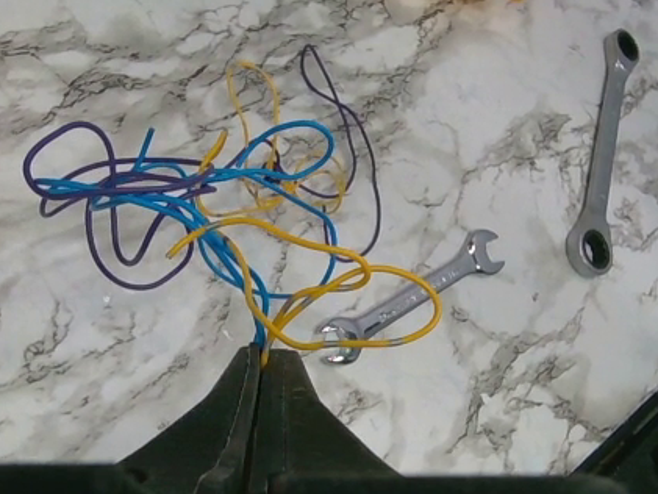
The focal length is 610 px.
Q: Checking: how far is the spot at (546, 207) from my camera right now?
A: ~43 centimetres.
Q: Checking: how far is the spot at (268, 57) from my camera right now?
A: ~34 centimetres.
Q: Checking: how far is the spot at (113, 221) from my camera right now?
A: ~27 centimetres.
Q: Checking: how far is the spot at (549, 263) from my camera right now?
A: ~42 centimetres.
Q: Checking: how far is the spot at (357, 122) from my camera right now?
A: ~36 centimetres.
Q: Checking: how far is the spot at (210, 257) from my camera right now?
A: ~29 centimetres.
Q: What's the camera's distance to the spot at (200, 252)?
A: ~29 centimetres.
